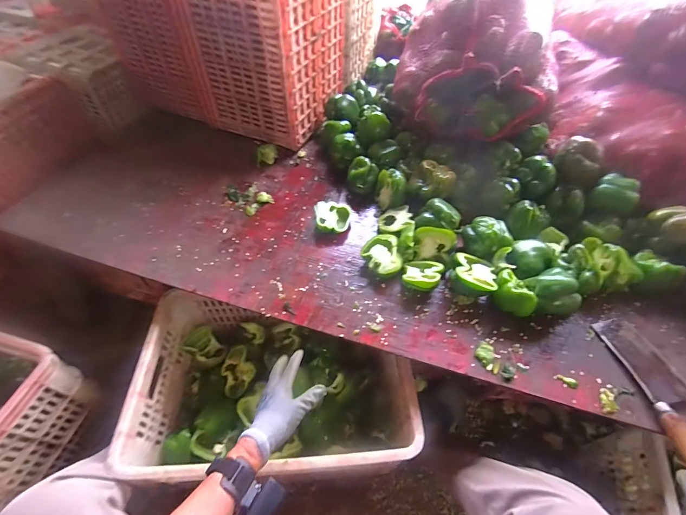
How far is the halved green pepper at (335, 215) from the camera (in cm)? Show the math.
Edges: (314, 213), (351, 213)
Real size ≈ 8.2 cm
Size in the image = 351 - 314 = 37 px
Focal length ≈ 320 px
Depth = focal length × real size / size in the image = 320 × 8.2 / 37 = 70.9 cm
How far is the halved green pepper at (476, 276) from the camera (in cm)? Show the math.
Edges: (449, 276), (496, 276)
Real size ≈ 9.3 cm
Size in the image = 496 - 449 = 47 px
Depth = focal length × real size / size in the image = 320 × 9.3 / 47 = 63.3 cm
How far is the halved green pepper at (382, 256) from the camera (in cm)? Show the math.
Edges: (382, 234), (382, 277)
Real size ≈ 8.5 cm
Size in the image = 277 - 234 = 43 px
Depth = focal length × real size / size in the image = 320 × 8.5 / 43 = 63.3 cm
